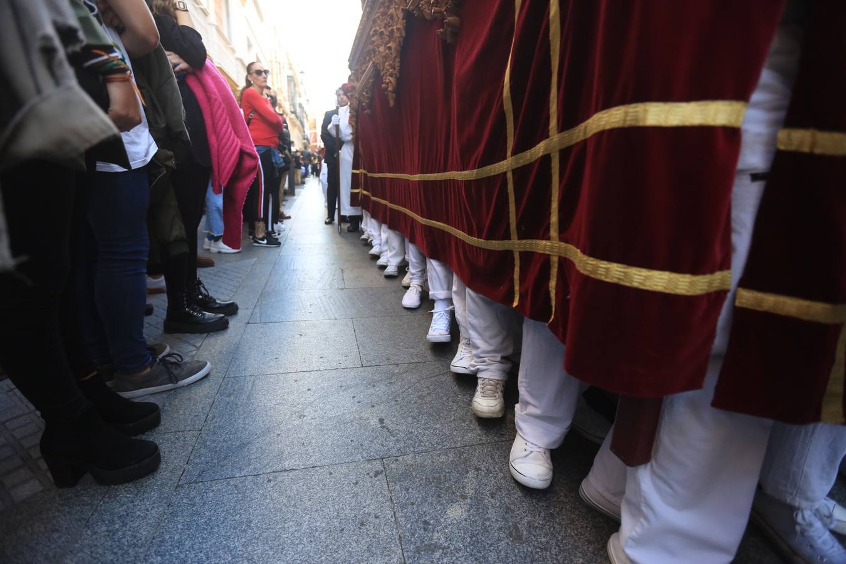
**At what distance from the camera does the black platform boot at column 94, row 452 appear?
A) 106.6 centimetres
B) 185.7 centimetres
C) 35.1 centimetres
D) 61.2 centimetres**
A

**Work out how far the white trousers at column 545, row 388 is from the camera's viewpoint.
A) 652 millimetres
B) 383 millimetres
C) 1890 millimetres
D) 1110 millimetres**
D

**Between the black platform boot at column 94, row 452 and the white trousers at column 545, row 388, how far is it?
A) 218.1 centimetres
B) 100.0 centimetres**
B

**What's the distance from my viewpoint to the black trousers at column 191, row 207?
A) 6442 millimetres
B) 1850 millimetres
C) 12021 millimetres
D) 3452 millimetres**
B

